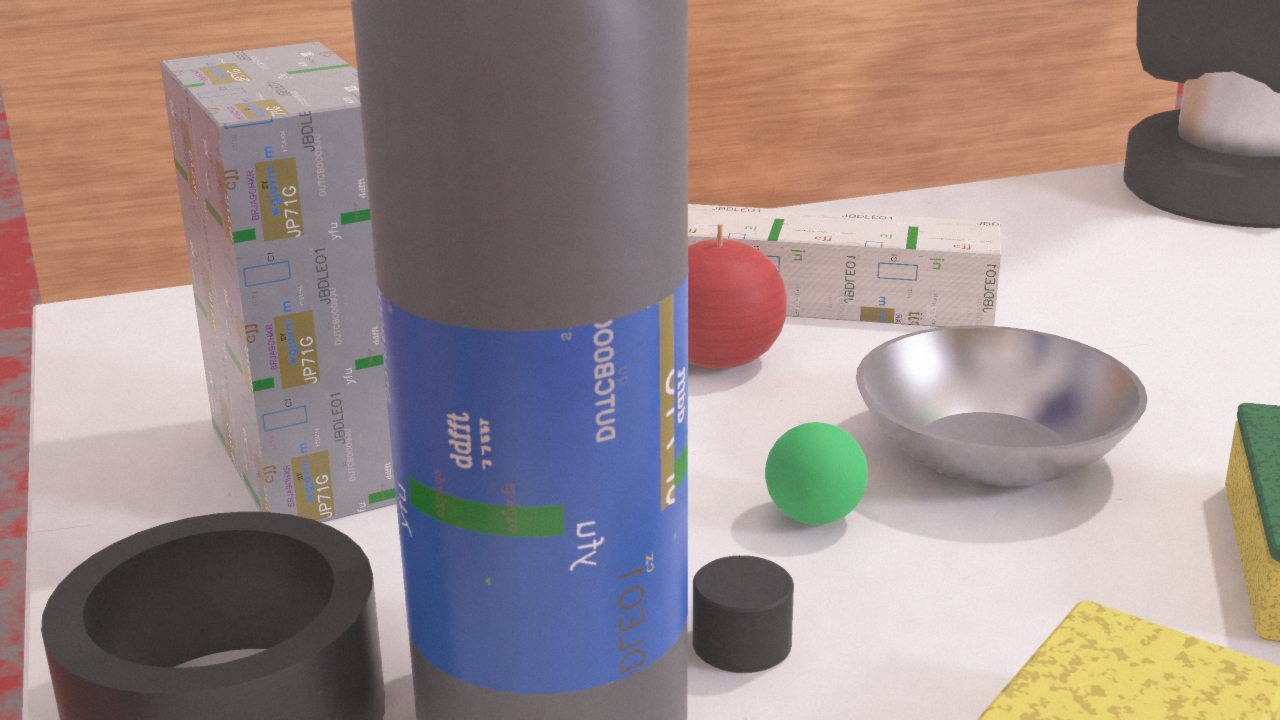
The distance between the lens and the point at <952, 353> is 0.695m.
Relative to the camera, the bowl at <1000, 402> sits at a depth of 0.688m.
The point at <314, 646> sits 0.460m from the camera.
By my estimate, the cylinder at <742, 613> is 0.513m from the camera.
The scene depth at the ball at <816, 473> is 0.587m.
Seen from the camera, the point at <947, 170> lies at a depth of 1.229m.
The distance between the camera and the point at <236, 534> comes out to 0.521m.
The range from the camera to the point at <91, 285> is 1.045m.
